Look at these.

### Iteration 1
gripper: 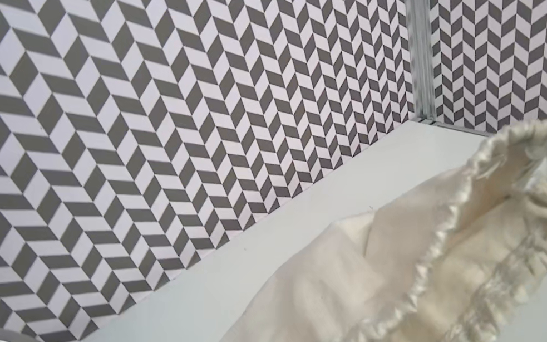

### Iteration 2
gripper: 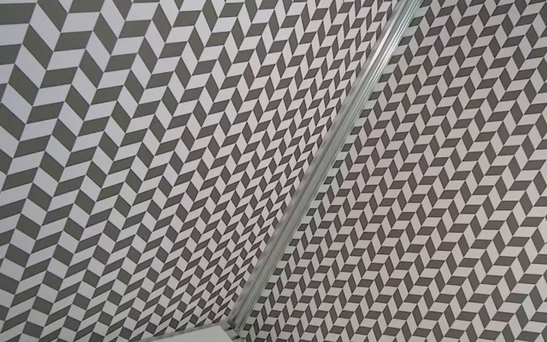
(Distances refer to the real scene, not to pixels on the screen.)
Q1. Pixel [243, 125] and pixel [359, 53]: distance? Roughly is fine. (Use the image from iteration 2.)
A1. Roughly 0.29m.

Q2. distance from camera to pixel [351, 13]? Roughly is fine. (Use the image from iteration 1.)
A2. Roughly 0.62m.

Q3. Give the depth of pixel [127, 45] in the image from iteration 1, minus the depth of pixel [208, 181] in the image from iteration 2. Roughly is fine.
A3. -0.19m.

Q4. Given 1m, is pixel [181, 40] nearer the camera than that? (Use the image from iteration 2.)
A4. Yes.

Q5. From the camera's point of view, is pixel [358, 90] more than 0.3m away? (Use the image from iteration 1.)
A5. Yes.

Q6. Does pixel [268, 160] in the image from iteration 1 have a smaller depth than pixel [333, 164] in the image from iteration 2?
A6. Yes.

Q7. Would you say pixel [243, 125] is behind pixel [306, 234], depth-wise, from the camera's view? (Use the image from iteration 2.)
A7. No.

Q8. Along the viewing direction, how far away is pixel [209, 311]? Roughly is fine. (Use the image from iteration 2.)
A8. Roughly 0.83m.

